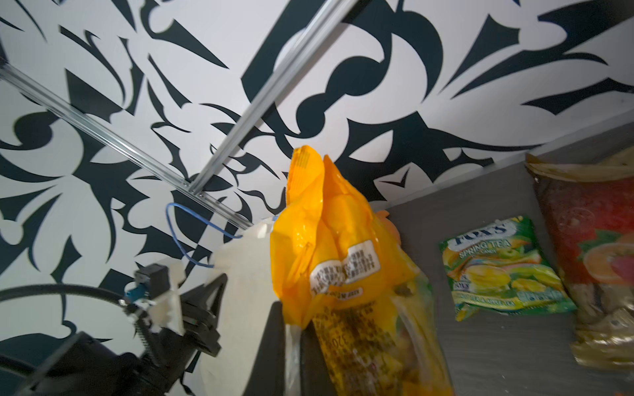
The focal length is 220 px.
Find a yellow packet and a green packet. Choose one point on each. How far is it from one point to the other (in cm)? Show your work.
Yellow packet: at (370, 345), depth: about 8.7 cm
Green packet: at (503, 278), depth: about 31.8 cm
Gap across the image: about 26.4 cm
Depth gap = 31.8 - 8.7 = 23.1 cm
Total distance = sqrt(gap across the image^2 + depth gap^2) = sqrt(26.4^2 + 23.1^2) = 35.1 cm
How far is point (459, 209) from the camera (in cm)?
44.7
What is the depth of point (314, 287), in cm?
9.3
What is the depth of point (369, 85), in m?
0.404
